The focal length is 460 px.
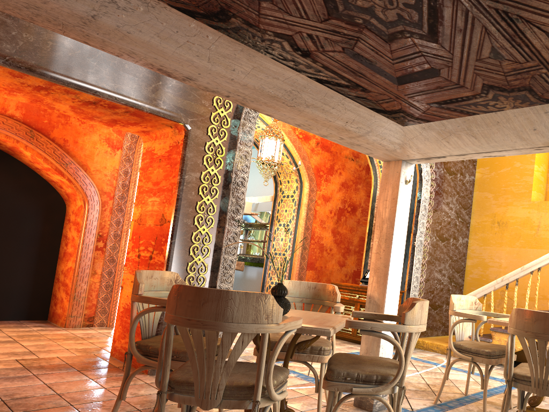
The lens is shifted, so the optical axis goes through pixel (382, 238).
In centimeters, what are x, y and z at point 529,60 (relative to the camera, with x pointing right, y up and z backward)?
(77, 96, -248)

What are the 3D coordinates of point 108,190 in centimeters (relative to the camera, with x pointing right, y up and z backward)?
(-445, 78, -733)

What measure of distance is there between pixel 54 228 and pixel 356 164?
21.4ft

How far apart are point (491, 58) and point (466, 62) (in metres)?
0.14

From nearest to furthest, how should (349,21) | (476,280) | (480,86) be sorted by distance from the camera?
(349,21)
(480,86)
(476,280)

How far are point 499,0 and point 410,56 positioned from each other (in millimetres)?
687

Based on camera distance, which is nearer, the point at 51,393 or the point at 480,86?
the point at 480,86

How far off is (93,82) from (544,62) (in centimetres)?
410

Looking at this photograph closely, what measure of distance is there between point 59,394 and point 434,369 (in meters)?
4.51

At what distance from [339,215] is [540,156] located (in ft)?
15.9

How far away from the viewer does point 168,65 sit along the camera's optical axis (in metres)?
2.79

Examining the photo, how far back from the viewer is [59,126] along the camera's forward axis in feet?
22.3

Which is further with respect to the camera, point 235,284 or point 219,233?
point 235,284

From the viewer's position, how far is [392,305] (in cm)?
453

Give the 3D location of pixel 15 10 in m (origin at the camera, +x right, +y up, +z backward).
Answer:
(-1.88, 1.15, -2.31)

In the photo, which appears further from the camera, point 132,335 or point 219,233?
point 219,233

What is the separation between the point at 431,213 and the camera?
8.77 metres

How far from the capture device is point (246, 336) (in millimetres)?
2421

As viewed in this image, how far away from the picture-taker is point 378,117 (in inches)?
143

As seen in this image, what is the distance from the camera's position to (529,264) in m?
7.28

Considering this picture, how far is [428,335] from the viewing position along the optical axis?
8877 millimetres

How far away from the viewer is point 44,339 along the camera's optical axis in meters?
6.02

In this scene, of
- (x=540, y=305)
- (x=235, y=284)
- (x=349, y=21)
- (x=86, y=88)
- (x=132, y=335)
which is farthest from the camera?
(x=235, y=284)
